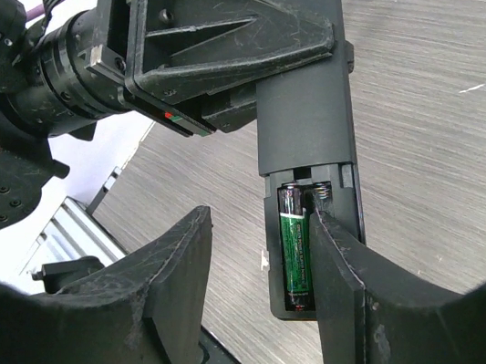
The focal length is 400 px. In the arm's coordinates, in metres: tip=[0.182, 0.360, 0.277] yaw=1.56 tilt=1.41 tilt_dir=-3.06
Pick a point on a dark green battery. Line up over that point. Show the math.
Dark green battery: at (295, 247)
Where the gripper would land: (406, 320)
Error right in the picture ≈ 0.015 m, after correcting for the viewing angle (in raw pixels, the point is left of the landing spot)
Error up in the picture ≈ -0.013 m, after correcting for the viewing angle (in raw pixels, the point is above the landing spot)
Picture right, in the arm's axes = (cos(yaw), sin(yaw)) = (cos(1.56), sin(1.56)) = (0.011, 1.000)
Picture up, in the arm's axes = (-sin(yaw), cos(yaw)) = (-1.000, 0.011)
Move = error right × picture right + error up × picture up = 0.015 × (0.011, 1.000) + (-0.013) × (-1.000, 0.011) = (0.013, 0.015) m
New position = tip + move = (0.182, 0.360) + (0.013, 0.015) = (0.195, 0.375) m
Length of the move = √(0.013² + 0.015²) = 0.01985 m
Already lined up (within 0.02 m)? 0.01985 < 0.02, so yes
